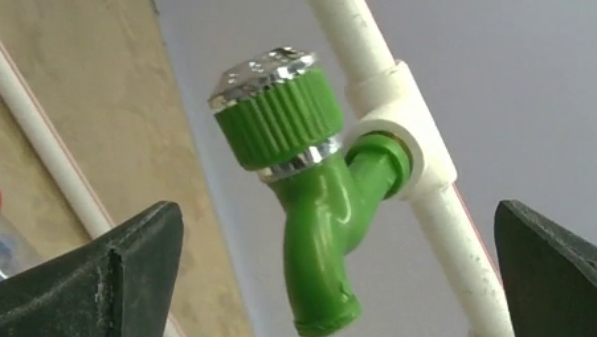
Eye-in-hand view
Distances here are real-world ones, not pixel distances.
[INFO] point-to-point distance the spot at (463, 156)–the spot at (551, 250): 604 mm.
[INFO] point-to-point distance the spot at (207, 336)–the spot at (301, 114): 577 mm.
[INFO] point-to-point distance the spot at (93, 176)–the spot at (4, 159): 102 mm.
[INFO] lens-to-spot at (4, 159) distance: 551 mm.
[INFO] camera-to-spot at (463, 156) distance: 687 mm.
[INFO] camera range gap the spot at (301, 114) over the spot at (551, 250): 72 mm.
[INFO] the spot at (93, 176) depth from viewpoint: 638 mm.
